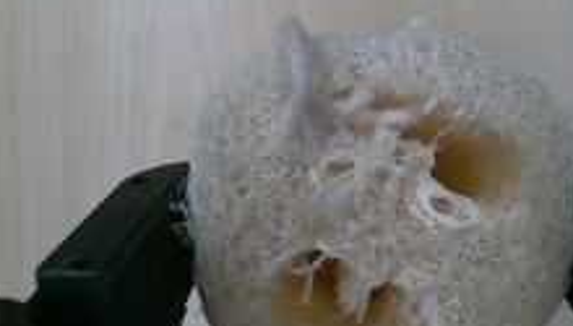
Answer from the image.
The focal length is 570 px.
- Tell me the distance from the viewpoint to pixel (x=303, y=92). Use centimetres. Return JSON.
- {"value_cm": 6.7}
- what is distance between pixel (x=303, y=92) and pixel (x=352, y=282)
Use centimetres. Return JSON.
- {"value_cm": 2.5}
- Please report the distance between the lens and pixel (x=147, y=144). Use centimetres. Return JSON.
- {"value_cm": 16.9}
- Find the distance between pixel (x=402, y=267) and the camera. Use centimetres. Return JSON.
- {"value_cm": 7.1}
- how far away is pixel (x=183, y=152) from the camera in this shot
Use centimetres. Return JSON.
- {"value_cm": 16.7}
